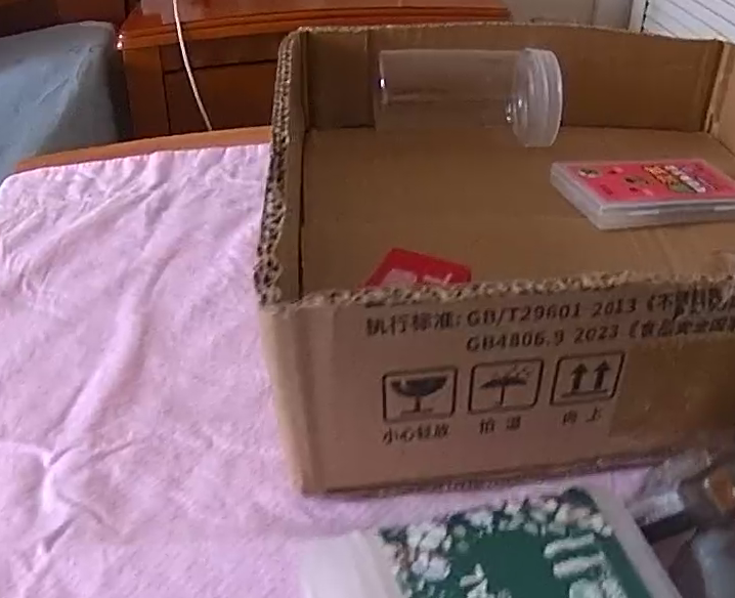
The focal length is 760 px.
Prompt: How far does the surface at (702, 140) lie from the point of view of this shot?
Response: Approximately 41.8 centimetres.

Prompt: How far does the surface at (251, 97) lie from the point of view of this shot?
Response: Approximately 91.7 centimetres.

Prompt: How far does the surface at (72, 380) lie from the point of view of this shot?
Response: Approximately 28.2 centimetres.

